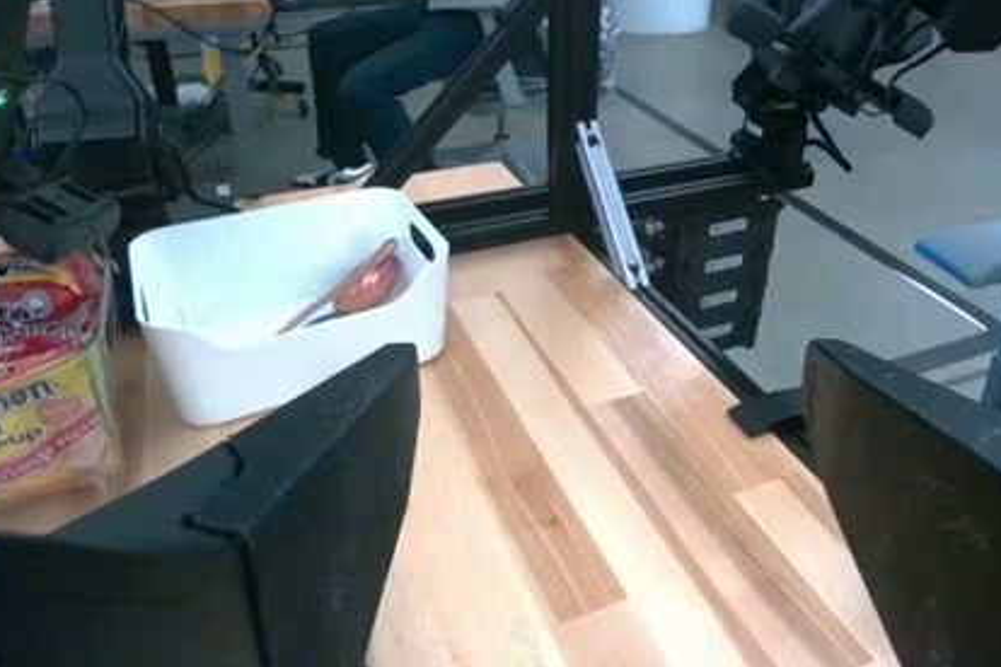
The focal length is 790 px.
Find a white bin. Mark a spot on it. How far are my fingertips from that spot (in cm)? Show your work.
Where the fingertips would meet: at (626, 379), depth ≈ 11.0 cm
White bin: at (228, 271), depth ≈ 59.2 cm
Ahead = object depth - fingertip depth = 59.2 - 11.0 = 48.2 cm
Right of the fingertips ≈ -25.7 cm
Down from the fingertips ≈ 0.3 cm
Straight-line distance = sqrt(ahead^2 + right^2 + down^2) = sqrt(48.2^2 + (-25.7)^2 + 0.3^2) = 54.6 cm
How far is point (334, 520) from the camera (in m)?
0.07
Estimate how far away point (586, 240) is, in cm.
73.9
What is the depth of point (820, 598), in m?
0.40
